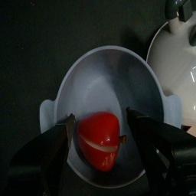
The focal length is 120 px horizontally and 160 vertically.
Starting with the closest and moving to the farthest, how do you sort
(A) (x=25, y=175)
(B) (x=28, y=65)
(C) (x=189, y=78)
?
(A) (x=25, y=175) < (C) (x=189, y=78) < (B) (x=28, y=65)

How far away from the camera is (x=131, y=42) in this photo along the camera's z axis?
19.0 centimetres

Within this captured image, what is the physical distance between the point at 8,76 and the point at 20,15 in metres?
0.071

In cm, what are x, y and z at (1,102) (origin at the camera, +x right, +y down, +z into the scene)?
(-14.9, 0.4, 18.4)

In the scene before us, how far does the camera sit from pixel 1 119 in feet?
0.610

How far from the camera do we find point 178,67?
137 millimetres

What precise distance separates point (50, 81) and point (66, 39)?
0.054 meters

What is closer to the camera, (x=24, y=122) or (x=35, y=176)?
(x=35, y=176)

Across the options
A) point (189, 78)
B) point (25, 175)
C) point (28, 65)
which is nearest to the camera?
point (25, 175)

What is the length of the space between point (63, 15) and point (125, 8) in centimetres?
9.4

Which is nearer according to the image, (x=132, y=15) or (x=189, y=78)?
(x=189, y=78)

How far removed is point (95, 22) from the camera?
0.604ft

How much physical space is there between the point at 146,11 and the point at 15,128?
0.249m

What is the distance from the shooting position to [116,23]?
186 millimetres

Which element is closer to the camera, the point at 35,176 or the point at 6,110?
the point at 35,176

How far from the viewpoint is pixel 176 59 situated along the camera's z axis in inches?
5.42

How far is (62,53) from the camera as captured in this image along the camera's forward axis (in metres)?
0.185

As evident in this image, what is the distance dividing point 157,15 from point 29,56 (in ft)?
0.673

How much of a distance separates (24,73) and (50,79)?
0.041 m

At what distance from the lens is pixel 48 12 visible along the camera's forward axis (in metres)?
0.179

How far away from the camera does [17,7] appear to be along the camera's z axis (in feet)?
0.575

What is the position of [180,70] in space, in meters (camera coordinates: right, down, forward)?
(0.094, -0.024, 0.136)

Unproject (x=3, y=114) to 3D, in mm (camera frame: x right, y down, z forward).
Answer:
(-148, 18, 185)
